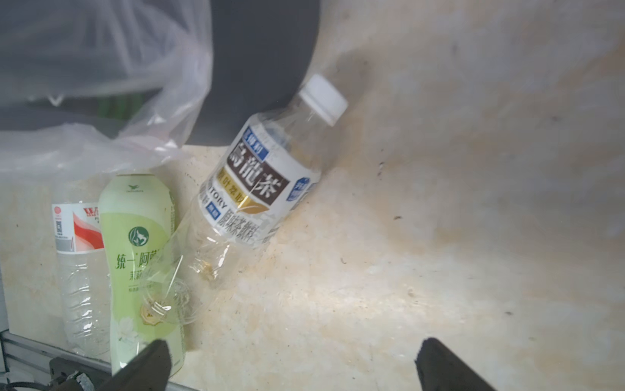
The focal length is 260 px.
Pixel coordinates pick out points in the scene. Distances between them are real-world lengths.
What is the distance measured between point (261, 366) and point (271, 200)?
0.166 meters

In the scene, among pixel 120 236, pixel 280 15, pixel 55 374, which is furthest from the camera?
pixel 55 374

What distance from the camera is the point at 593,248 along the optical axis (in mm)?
153

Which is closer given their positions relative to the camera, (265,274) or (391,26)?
(391,26)

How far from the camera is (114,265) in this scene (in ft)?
0.699

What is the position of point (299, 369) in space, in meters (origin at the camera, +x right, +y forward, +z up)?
(-0.012, 0.223, -0.142)

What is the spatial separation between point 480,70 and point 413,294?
0.145m

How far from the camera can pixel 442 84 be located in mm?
176

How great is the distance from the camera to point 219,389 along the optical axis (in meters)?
0.258

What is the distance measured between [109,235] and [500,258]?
0.982ft

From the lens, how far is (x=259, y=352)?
238mm

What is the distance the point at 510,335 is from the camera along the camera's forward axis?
167 mm

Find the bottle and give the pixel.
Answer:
(259,189)

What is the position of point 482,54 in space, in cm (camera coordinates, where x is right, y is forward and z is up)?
(10.7, 16.7, 8.3)

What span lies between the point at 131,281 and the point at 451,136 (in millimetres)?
273

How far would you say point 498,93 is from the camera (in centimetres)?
16.5

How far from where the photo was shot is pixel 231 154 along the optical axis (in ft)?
0.534

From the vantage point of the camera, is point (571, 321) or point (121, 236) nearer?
point (571, 321)
